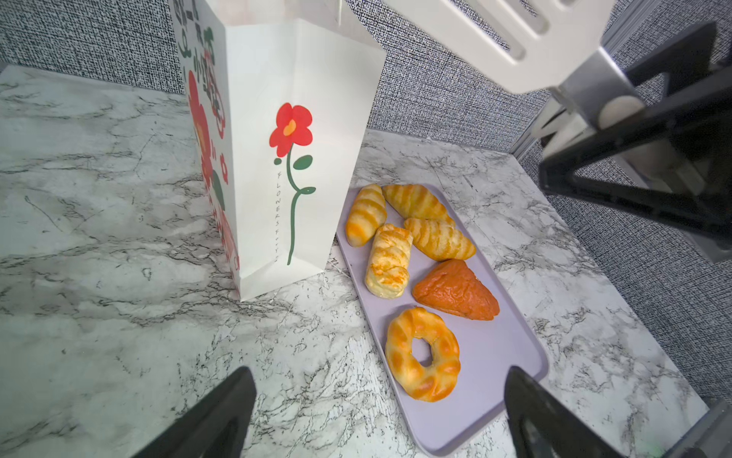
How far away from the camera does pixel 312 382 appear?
0.284m

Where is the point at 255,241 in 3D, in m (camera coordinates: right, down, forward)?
(-0.115, 0.007, 0.241)

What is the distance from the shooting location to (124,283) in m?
0.273

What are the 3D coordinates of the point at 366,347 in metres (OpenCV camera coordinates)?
(-0.013, 0.135, 0.328)

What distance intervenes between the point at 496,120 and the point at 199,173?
30.61 inches

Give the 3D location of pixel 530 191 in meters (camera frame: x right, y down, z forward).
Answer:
(0.443, -0.115, 0.740)

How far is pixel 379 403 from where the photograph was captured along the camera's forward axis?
0.297 m

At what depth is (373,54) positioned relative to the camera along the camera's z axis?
0.164 m

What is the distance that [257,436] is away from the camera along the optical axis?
243 mm

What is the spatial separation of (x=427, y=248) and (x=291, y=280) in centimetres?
22.6

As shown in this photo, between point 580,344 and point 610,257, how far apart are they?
1.151 ft

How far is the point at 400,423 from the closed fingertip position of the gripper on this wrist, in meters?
0.251

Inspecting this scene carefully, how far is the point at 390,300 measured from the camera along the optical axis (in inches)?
14.82

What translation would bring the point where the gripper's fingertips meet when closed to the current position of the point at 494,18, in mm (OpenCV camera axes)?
(46, -130, 6)

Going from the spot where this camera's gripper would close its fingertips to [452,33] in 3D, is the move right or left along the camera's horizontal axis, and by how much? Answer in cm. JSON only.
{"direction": "right", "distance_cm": 3.2}

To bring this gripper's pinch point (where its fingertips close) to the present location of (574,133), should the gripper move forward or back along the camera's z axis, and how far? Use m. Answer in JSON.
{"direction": "forward", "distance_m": 0.029}

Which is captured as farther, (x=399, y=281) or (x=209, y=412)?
(x=399, y=281)

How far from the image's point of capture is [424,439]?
29.0cm

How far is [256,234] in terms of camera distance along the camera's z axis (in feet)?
0.772

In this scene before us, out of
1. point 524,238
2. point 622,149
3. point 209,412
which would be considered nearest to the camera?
point 209,412

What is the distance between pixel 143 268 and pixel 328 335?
22.2cm

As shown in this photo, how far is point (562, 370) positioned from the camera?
1.369 ft

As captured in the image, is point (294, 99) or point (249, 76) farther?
point (294, 99)

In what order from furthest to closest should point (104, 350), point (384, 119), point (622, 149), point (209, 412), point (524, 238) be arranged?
1. point (384, 119)
2. point (524, 238)
3. point (104, 350)
4. point (622, 149)
5. point (209, 412)

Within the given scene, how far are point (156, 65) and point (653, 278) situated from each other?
1121 mm

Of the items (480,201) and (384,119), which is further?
(384,119)
